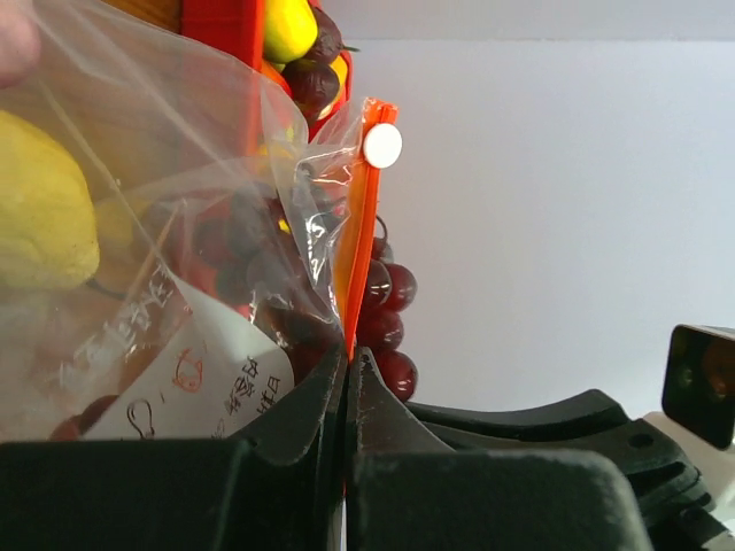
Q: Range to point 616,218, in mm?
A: About 643 millimetres from the camera.
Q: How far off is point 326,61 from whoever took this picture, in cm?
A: Estimated at 44.3 centimetres.
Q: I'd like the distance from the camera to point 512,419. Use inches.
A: The depth is 7.1 inches.
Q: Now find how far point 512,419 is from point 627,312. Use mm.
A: Best guess: 572 millimetres.
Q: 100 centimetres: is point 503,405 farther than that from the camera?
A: No.
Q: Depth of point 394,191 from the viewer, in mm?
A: Approximately 693 millimetres.
